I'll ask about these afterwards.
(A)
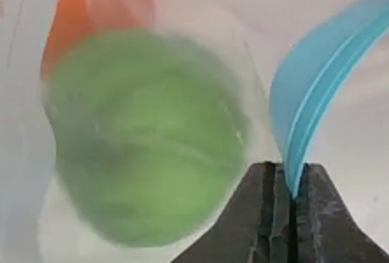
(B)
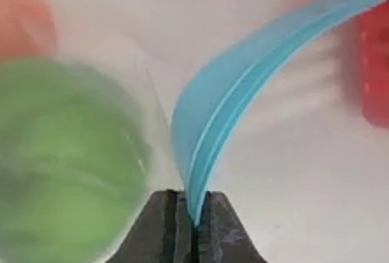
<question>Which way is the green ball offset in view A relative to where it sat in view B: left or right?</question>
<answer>right</answer>
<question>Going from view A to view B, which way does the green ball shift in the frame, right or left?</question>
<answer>left</answer>
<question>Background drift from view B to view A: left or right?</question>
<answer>right</answer>
